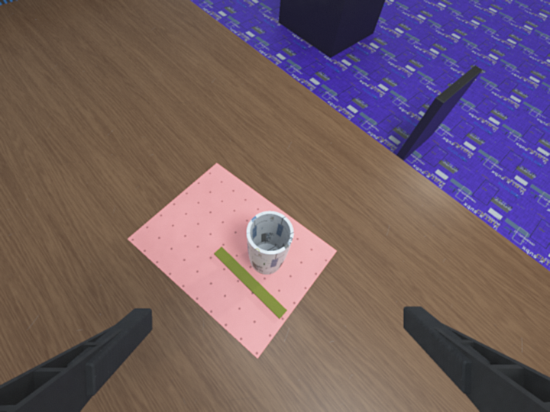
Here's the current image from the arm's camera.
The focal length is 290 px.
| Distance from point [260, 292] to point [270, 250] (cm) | 7.2 centimeters |
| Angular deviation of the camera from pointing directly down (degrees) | 29° |
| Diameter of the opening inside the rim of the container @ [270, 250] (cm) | 5.6 centimeters |
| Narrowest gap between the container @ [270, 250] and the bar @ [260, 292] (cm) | 1.1 centimeters |
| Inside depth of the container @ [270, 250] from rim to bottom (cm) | 10.4 centimeters |
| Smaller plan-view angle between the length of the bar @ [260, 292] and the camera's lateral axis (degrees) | 43° |
